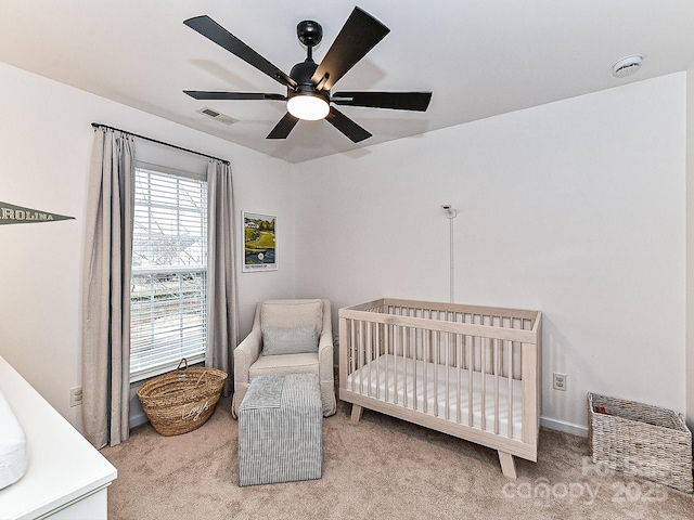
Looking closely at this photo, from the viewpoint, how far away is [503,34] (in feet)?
5.48

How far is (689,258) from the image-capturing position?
200 cm

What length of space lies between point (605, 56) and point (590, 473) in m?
2.45

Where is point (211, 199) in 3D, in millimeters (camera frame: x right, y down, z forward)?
(-1215, -542, 2916)

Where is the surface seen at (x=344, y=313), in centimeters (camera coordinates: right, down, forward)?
(-2, 43, 260)

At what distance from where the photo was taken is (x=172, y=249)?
110 inches

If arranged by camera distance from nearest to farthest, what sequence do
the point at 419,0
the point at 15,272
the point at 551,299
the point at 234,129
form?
the point at 419,0, the point at 15,272, the point at 551,299, the point at 234,129

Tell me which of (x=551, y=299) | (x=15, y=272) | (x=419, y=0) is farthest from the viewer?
(x=551, y=299)

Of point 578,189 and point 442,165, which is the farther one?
point 442,165

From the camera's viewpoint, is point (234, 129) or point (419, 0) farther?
point (234, 129)

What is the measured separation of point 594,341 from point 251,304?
2978 millimetres

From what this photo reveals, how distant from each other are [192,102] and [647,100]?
3.12 meters

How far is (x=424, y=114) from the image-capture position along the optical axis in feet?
8.57

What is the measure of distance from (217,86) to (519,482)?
3.11m

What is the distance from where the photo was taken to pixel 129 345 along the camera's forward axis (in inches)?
93.2

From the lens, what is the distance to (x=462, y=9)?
1.50 meters

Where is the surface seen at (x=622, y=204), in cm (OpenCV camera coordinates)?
(188, -38, 220)

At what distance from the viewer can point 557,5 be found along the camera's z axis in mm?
1482

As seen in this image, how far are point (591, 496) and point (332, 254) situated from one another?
2.75 meters

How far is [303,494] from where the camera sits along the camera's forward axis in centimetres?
179

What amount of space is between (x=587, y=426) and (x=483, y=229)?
5.30 feet

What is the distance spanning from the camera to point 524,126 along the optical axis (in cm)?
252
